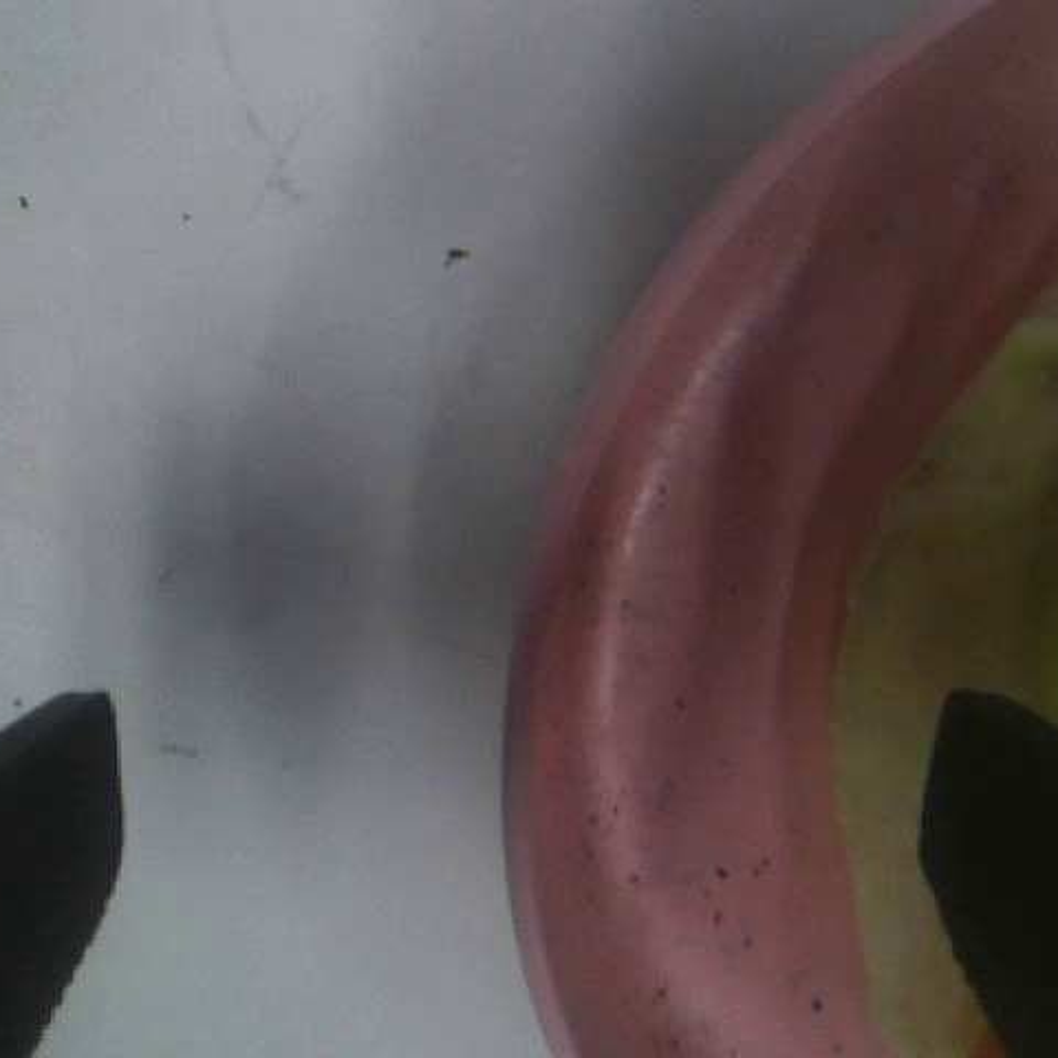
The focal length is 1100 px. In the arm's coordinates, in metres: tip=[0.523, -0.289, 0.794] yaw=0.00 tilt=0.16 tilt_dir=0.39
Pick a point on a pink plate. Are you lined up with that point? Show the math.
Pink plate: pixel (854, 276)
Where the gripper would land: (481, 612)
Error right in the picture ~ 0.044 m
Error up in the picture ~ 0.051 m
Picture right, in the arm's axes = (cos(yaw), sin(yaw)) = (cos(0.00), sin(0.00)) = (1.000, 0.000)
Picture up, in the arm's axes = (-sin(yaw), cos(yaw)) = (0.000, 1.000)
Move = error right * picture right + error up * picture up = 0.044 * (1.000, 0.000) + 0.051 * (0.000, 1.000) = (0.044, 0.051) m
New position = tip + move = (0.523, -0.289) + (0.044, 0.051) = (0.567, -0.238) m
Length of the move = sqrt(0.044**2 + 0.051**2) = 0.067 m
Lined up (within 0.02 m)? 0.067 >= 0.02, so no
